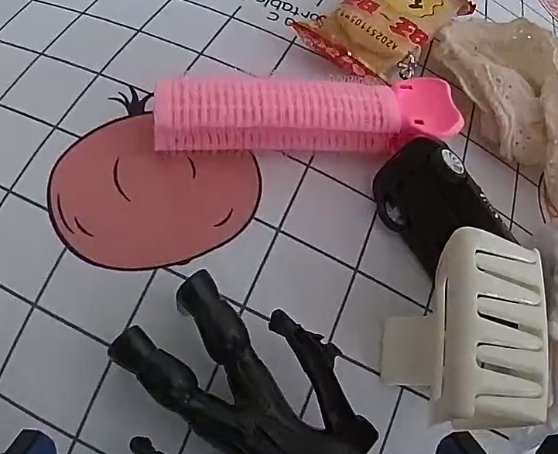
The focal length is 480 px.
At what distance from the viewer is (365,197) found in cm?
19.1

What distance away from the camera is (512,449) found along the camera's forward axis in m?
0.152

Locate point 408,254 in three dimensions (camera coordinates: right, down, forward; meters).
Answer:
(0.052, 0.010, 0.185)

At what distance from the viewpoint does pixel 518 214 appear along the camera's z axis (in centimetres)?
20.8

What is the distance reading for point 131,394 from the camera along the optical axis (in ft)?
0.439

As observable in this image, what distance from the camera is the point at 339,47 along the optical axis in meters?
0.210

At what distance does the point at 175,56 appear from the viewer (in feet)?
0.636

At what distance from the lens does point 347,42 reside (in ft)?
0.691

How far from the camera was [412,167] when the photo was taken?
0.177 m

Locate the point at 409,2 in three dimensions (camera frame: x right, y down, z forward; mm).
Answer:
(70, -121, 227)

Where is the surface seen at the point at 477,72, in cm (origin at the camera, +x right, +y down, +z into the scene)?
(10.1, -8.1, 21.9)

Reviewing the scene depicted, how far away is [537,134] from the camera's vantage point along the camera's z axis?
0.700ft
